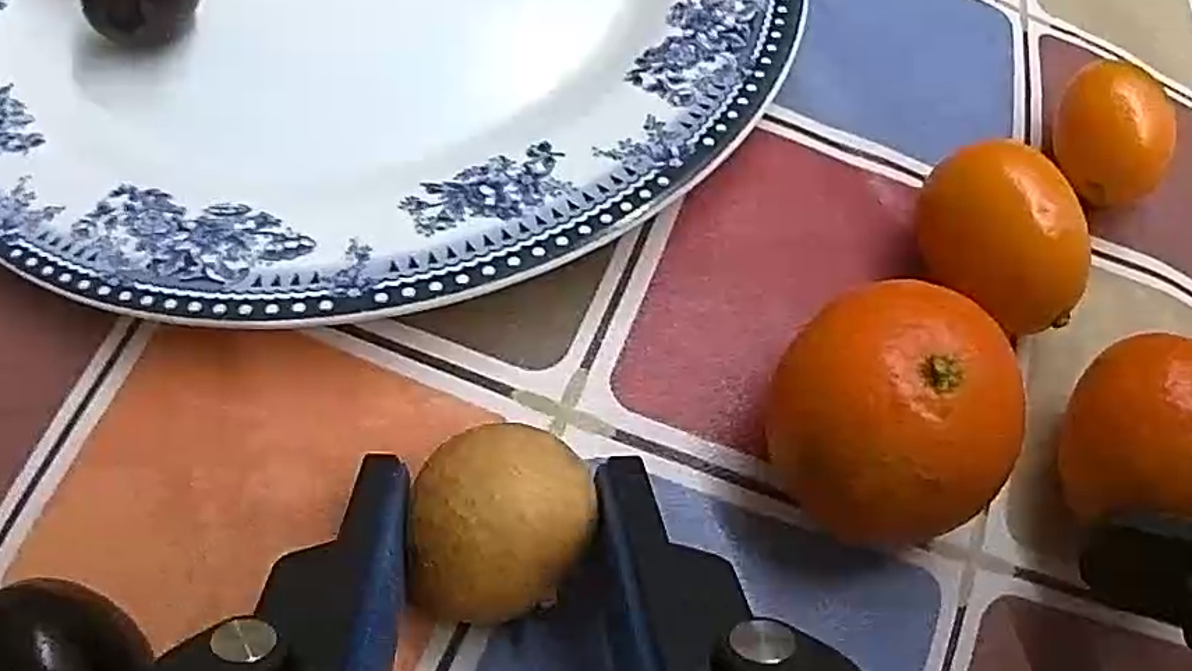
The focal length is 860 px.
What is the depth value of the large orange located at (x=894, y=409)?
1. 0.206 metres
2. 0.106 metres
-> 2.
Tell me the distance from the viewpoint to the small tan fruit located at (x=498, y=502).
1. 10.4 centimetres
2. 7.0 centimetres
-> 1.
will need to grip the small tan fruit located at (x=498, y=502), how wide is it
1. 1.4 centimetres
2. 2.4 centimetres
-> 2.
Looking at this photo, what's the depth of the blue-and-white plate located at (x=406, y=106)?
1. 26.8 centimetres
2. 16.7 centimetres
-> 2.
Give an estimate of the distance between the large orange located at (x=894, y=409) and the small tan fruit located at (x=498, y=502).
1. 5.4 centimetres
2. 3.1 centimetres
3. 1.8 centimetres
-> 1.
